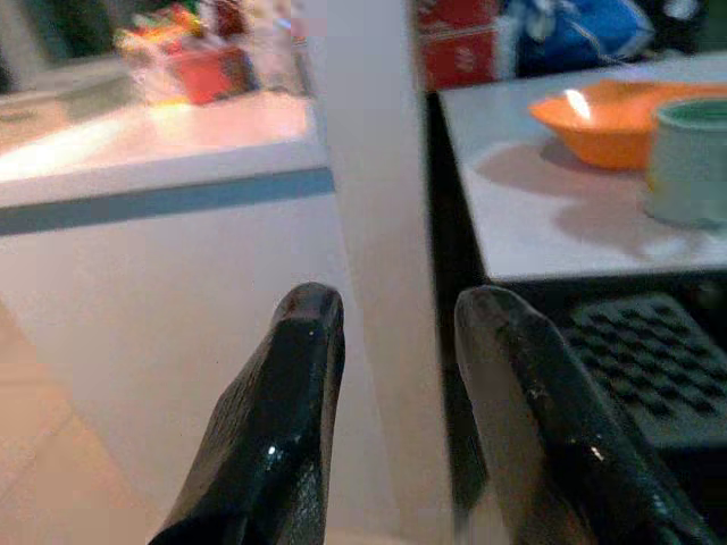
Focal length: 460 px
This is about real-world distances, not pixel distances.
Between pixel (x=509, y=64) and pixel (x=215, y=103), how far is it?
Answer:
Somewhere around 59.4 centimeters.
What's the z-distance of pixel (x=215, y=103) from the camera?
Answer:
Somewhere near 82.4 centimeters.
What distance is pixel (x=84, y=401) from the camera at?
Answer:
Looks like 82.8 centimeters.
I want to know how far pixel (x=366, y=28) is from the camera.
Answer:
41.6 centimeters.
Pixel (x=191, y=43) — depth?
Answer:
Somewhere near 86.2 centimeters.
Pixel (x=404, y=493): more than 45 centimeters from the lens or not? Reply YES or NO.
Answer:
YES
depth from camera for pixel (x=509, y=64)
Answer:
The camera is 94.8 centimeters from pixel (x=509, y=64).
Tell me the distance from the viewpoint to pixel (x=227, y=44).
Answer:
The camera is 83.7 centimeters from pixel (x=227, y=44).
